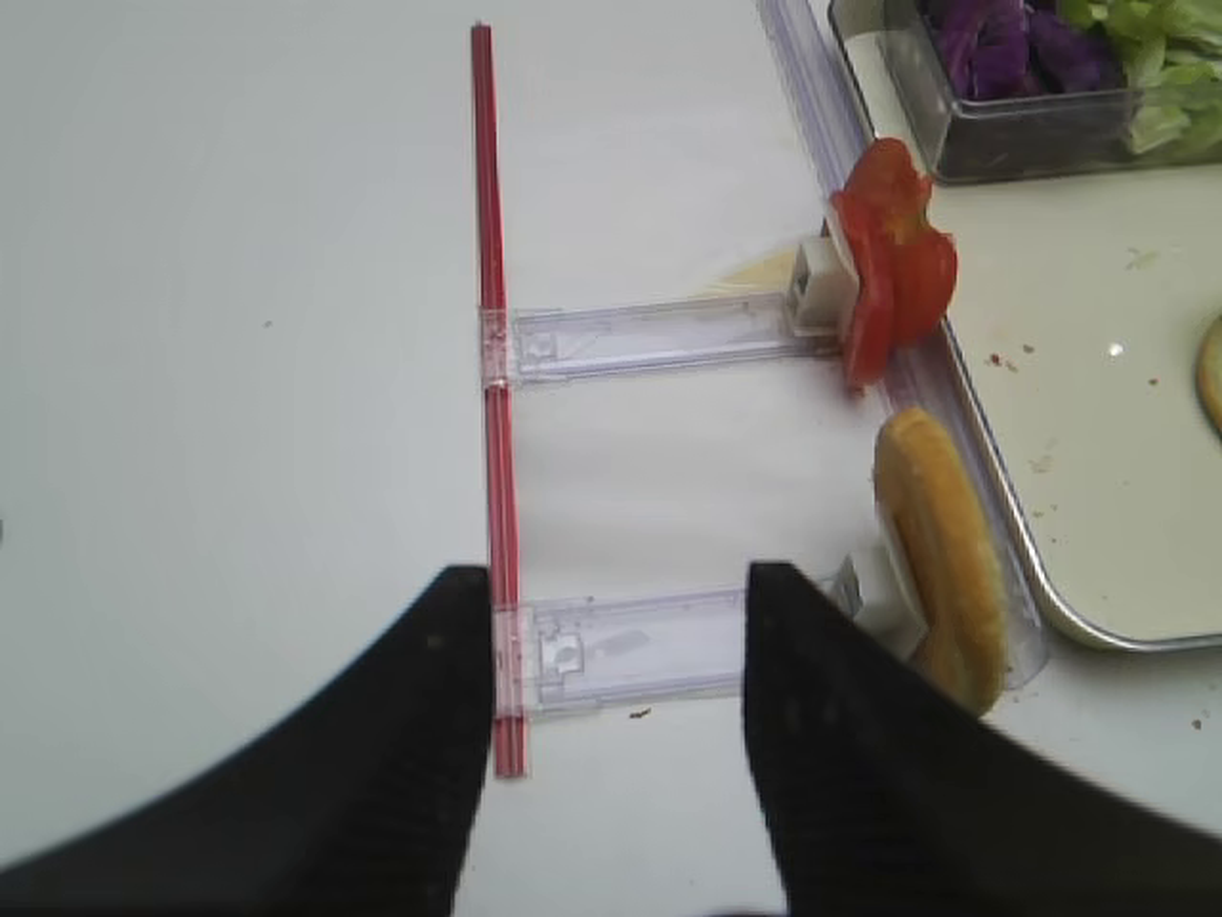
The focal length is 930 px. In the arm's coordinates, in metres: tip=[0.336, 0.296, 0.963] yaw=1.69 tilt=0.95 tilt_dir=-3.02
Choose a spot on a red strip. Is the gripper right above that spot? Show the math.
Red strip: at (493, 383)
Going straight down, the gripper lands at: (616, 864)
Error right in the picture ≈ -0.049 m
Error up in the picture ≈ 0.184 m
Picture right, in the arm's axes = (cos(yaw), sin(yaw)) = (cos(1.69), sin(1.69)) = (-0.119, 0.993)
Picture up, in the arm's axes = (-sin(yaw), cos(yaw)) = (-0.993, -0.119)
Move = error right × picture right + error up × picture up = -0.049 × (-0.119, 0.993) + 0.184 × (-0.993, -0.119) = (-0.177, -0.071) m
Target = tip + move = (0.336, 0.296) + (-0.177, -0.071) = (0.159, 0.225) m
Distance to move = √((-0.177)² + (-0.071)²) = 0.191 m
Lined up (within 0.02 m)? 0.191 ≥ 0.02, so no
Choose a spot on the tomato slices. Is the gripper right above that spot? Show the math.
Tomato slices: at (892, 258)
Going straight down, the gripper lands at: (616, 864)
Error right in the picture ≈ 0.110 m
Error up in the picture ≈ 0.205 m
Picture right, in the arm's axes = (cos(yaw), sin(yaw)) = (cos(1.69), sin(1.69)) = (-0.119, 0.993)
Picture up, in the arm's axes = (-sin(yaw), cos(yaw)) = (-0.993, -0.119)
Move = error right × picture right + error up × picture up = 0.110 × (-0.119, 0.993) + 0.205 × (-0.993, -0.119) = (-0.217, 0.085) m
Target = tip + move = (0.336, 0.296) + (-0.217, 0.085) = (0.119, 0.381) m
Distance to move = √((-0.217)² + 0.085²) = 0.233 m
Lined up (within 0.02 m)? 0.233 ≥ 0.02, so no
